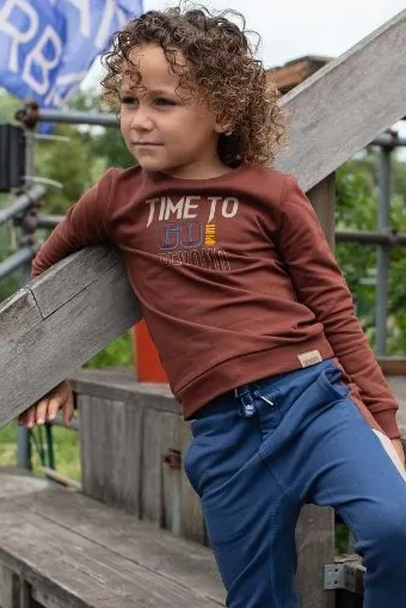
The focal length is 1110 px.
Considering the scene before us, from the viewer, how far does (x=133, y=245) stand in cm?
170

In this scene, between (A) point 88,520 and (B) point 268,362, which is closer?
(B) point 268,362

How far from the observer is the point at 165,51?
1.62 meters

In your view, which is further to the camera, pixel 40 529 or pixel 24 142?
pixel 24 142

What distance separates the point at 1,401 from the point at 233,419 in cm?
35

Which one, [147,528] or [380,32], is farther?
[147,528]

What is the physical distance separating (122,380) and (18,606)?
3.13ft

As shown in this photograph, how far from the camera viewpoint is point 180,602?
2.36m

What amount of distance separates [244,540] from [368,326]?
14.0 ft

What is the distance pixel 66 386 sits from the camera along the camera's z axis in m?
1.85

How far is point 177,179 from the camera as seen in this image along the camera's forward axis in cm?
168

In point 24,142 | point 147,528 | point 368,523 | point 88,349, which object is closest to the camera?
point 368,523

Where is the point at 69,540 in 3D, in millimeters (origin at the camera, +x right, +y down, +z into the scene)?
(-358, 636, 3003)

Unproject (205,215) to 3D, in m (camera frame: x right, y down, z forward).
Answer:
(0.00, -0.13, 1.64)

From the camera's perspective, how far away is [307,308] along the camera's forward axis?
1656 millimetres

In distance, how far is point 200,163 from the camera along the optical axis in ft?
5.53

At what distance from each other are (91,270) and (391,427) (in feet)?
1.72

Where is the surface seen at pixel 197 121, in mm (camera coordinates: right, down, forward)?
(-8, -269, 1638)

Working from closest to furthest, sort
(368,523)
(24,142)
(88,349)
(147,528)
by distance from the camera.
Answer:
(368,523)
(88,349)
(147,528)
(24,142)

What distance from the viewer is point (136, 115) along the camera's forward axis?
1.64 m

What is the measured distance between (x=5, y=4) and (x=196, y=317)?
306 cm

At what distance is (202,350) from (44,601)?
1352 millimetres

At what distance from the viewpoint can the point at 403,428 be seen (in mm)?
2451
